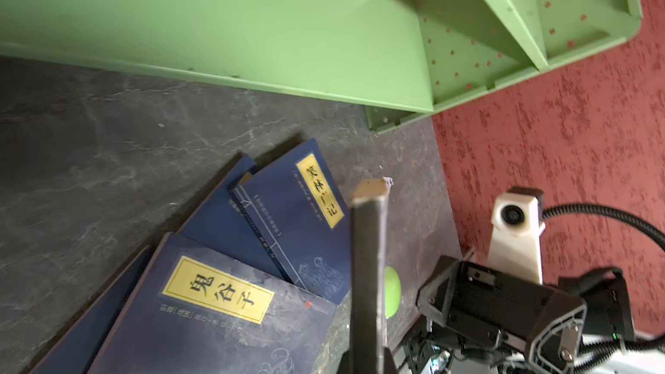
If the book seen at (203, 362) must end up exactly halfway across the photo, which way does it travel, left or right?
Right.
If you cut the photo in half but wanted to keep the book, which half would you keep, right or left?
Left.
